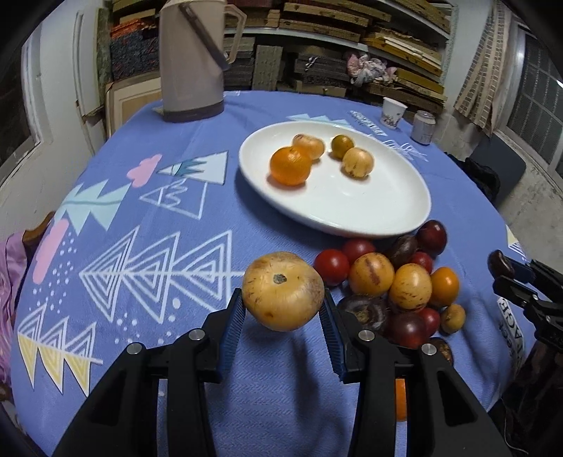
Operator: Estimate the distance between the camera and the yellow fruit at pixel x=283, y=290. In mm, please. Reply in plain English.
Robot: The photo places the yellow fruit at pixel x=283, y=290 at a depth of 100 mm.
Operator: Find out if the spot at x=172, y=266 is farther than 100 mm from the camera
Yes or no?
Robot: yes
Operator: Tell me the depth offset from the spot at x=314, y=304 to the desk at pixel x=141, y=211. In mm, please. Reply in plain English.
Robot: From the viewpoint, the desk at pixel x=141, y=211 is farther than the spot at x=314, y=304 by approximately 113 mm.
Operator: Is distance camera to the spot at x=281, y=362 smaller than 57 mm? Yes or no?
Robot: no
Operator: Distance of the spot at x=390, y=108 from the lens (mm)? Reply in plain English.
Robot: The camera is separated from the spot at x=390, y=108 by 475 mm.
Operator: Not the pixel distance, the real one: how far is the spot at x=216, y=124 from the spot at x=287, y=357 (mm)? Reply in plain English.
Robot: The estimated distance from the spot at x=287, y=357 to the spot at x=216, y=124 is 432 mm.
Operator: So how far away from us is the spot at x=216, y=124 in this picture (mm)? Reply in plain English.
Robot: The photo places the spot at x=216, y=124 at a depth of 389 mm.
Operator: Please report the distance between the lens and the spot at x=411, y=109. In mm, please. Reply in plain English.
Robot: Looking through the camera, the spot at x=411, y=109 is about 1216 mm away.
